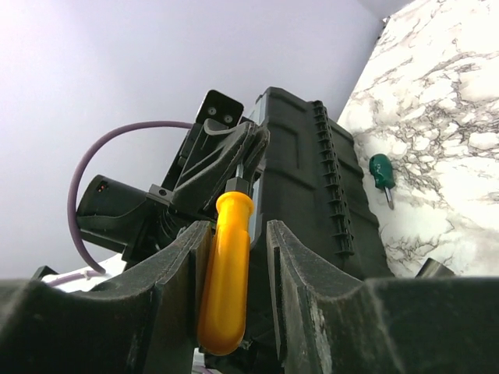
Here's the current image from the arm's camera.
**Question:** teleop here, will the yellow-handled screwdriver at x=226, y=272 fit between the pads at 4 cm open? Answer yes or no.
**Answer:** Yes

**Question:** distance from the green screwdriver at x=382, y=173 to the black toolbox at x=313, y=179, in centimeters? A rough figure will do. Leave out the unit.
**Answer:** 13

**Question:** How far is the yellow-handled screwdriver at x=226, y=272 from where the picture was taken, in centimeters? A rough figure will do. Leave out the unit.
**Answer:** 11

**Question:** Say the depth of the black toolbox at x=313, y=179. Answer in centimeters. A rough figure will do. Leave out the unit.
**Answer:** 42

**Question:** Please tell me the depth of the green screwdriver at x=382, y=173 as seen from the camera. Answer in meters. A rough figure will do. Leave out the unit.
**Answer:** 0.47

